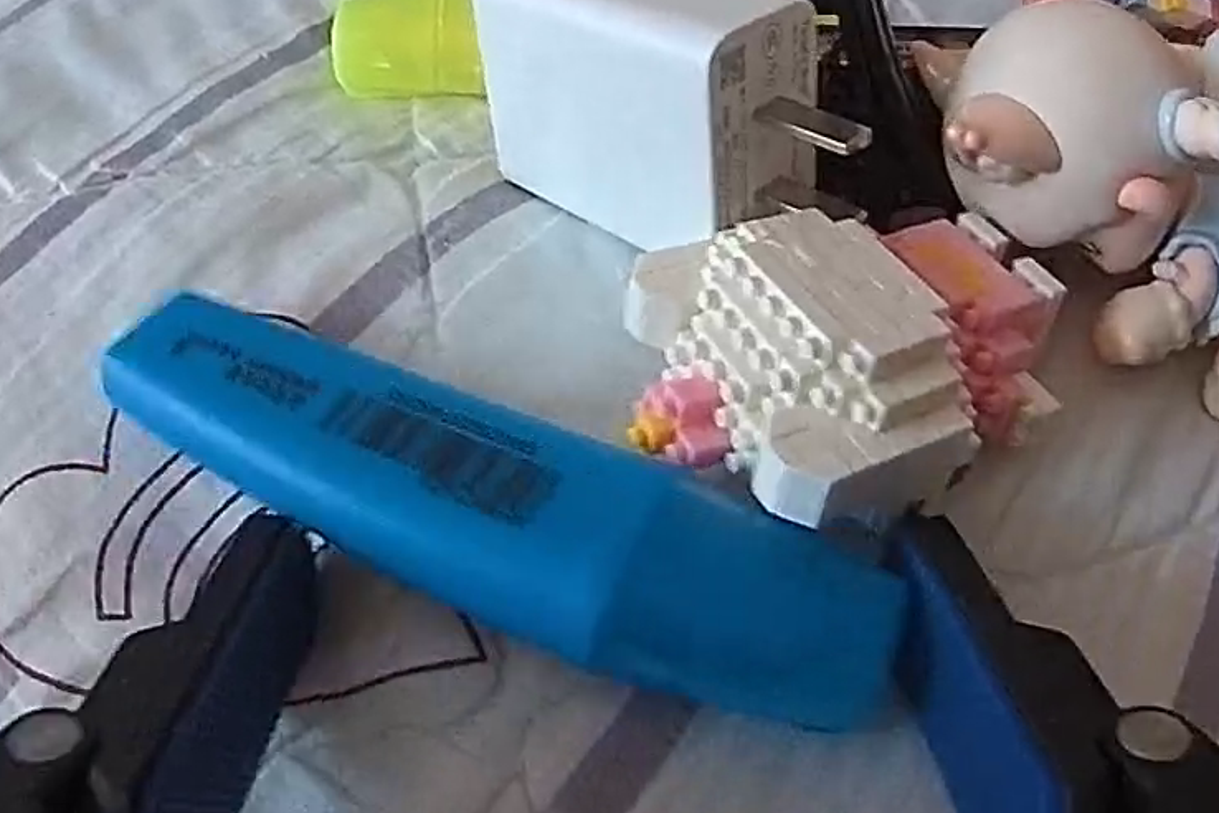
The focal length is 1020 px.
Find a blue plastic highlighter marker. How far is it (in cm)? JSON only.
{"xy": [598, 554], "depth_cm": 9.5}
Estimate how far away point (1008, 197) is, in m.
0.132
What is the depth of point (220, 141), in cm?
17.5
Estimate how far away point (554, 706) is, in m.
0.105
